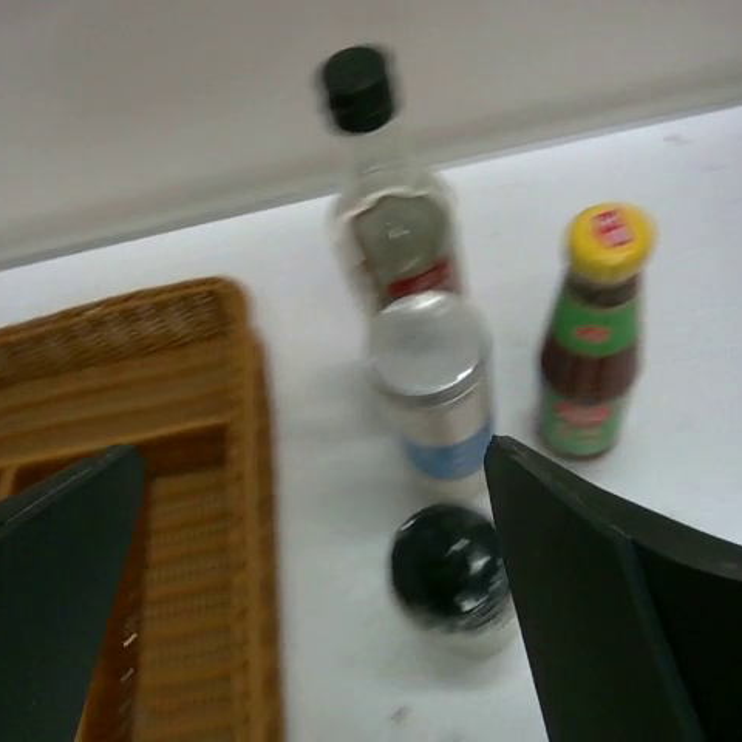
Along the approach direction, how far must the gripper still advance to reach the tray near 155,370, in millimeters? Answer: ~246 mm.
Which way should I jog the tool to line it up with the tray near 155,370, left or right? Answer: Left.
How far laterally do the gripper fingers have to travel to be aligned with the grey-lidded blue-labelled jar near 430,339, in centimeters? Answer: Right: 5.1 cm.
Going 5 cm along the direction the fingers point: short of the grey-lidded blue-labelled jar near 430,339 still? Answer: Yes.
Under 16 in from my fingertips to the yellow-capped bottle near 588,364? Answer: Yes.
